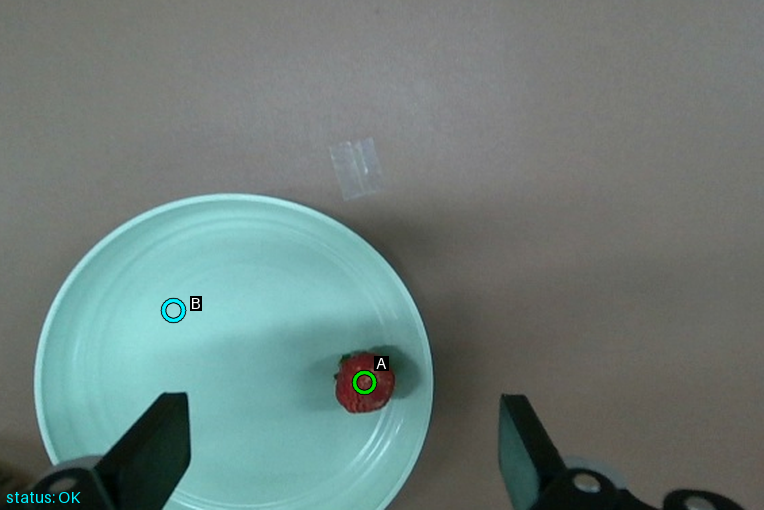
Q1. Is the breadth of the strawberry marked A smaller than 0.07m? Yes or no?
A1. Yes.

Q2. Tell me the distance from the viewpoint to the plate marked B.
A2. 0.280m.

